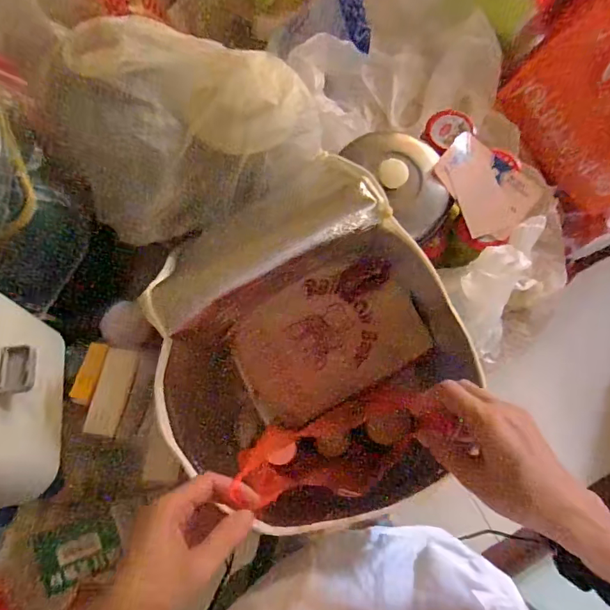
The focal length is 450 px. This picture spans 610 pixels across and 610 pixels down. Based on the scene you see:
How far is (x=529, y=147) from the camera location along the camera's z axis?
784 mm

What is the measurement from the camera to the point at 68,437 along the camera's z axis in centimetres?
50.3

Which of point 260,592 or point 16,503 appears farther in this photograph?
point 16,503

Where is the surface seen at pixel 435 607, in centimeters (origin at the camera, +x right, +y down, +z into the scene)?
(10.9, 25.3, 34.7)

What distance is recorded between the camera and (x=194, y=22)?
76.4 cm

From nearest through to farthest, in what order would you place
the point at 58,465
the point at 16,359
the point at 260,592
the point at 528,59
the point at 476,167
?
the point at 260,592, the point at 16,359, the point at 58,465, the point at 476,167, the point at 528,59

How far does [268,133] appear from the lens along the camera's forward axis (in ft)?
1.695

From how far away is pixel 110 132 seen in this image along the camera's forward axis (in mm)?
521

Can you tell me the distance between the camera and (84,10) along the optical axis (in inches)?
27.46

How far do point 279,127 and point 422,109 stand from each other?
335 millimetres

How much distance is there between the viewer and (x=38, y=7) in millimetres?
669

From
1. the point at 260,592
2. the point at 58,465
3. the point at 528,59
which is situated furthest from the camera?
the point at 528,59

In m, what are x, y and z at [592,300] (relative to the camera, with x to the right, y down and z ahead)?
(0.888, -0.007, 1.344)

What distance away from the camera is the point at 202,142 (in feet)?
1.718

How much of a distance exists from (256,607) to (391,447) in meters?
0.224

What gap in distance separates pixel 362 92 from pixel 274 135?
0.318 metres

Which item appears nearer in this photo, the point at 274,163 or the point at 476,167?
the point at 274,163

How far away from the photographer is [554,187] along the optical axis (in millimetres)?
784

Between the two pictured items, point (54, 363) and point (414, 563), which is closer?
point (414, 563)

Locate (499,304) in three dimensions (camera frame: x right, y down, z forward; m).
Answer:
(0.253, 0.002, 0.568)

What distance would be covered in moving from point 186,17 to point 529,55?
56.7cm

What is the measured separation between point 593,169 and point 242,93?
59.1cm

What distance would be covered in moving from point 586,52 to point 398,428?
65.8 centimetres
